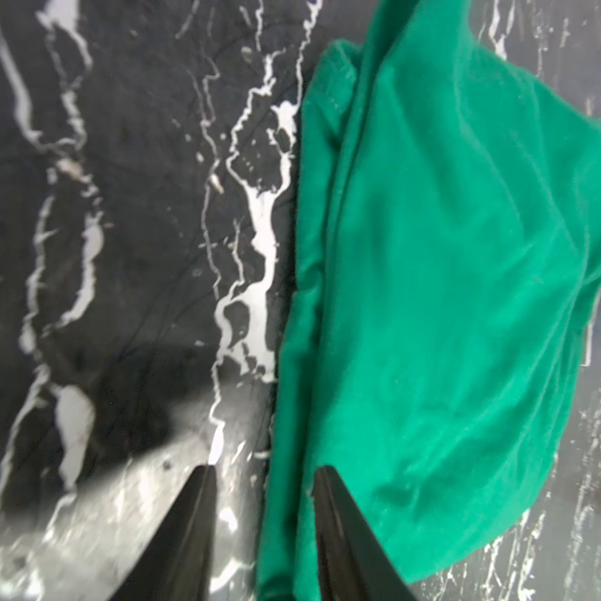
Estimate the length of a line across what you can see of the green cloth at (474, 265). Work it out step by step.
Actual size ≈ 20.5 cm
Edges: (446, 566), (495, 55)
Size in the image = sqrt((495 - 446)^2 + (566 - 55)^2) = 513 px
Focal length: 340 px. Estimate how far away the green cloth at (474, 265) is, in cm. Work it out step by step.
Distance = focal length * actual size / size in the image = 340 * 20.5 / 513 = 13.6 cm
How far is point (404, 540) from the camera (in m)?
0.143
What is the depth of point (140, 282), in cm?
9.1
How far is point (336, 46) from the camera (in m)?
0.108
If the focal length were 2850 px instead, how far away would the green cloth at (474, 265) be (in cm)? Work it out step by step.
Distance = focal length * actual size / size in the image = 2850 * 20.5 / 513 = 113.9 cm
